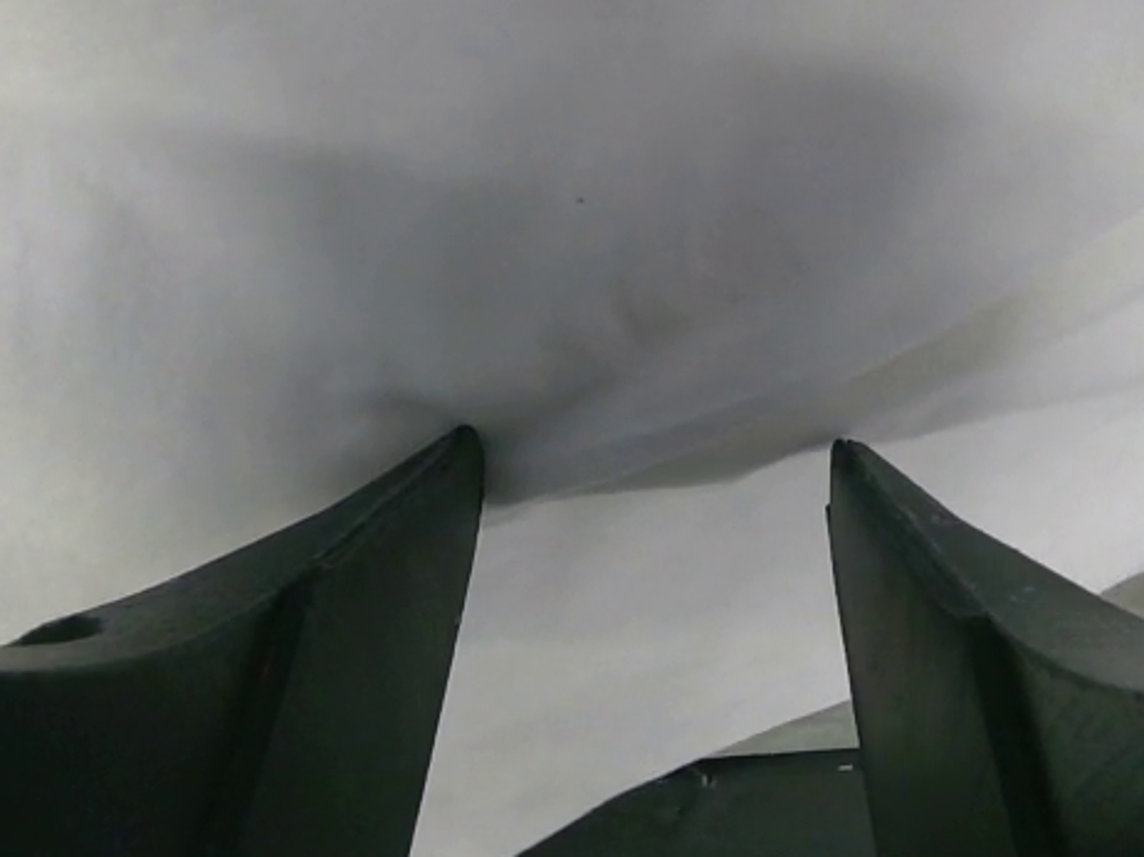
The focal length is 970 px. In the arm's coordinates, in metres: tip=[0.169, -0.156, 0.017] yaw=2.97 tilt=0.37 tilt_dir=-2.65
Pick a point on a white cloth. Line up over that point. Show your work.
White cloth: pixel (673, 114)
Spot straight below the gripper: (642, 437)
Offset right in the picture ≈ 0.006 m
Offset up in the picture ≈ 0.052 m
Picture right, in the arm's axes = (cos(yaw), sin(yaw)) = (cos(2.97), sin(2.97)) = (-0.985, 0.171)
Picture up, in the arm's axes = (-sin(yaw), cos(yaw)) = (-0.171, -0.985)
Move = offset right * picture right + offset up * picture up = 0.006 * (-0.985, 0.171) + 0.052 * (-0.171, -0.985) = (-0.015, -0.050) m
Target = tip + move = (0.169, -0.156) + (-0.015, -0.050) = (0.154, -0.206) m
Length of the move = sqrt((-0.015)^2 + (-0.050)^2) = 0.052 m
Lined up to begin with (within 0.02 m)? 0.052 >= 0.02, so no
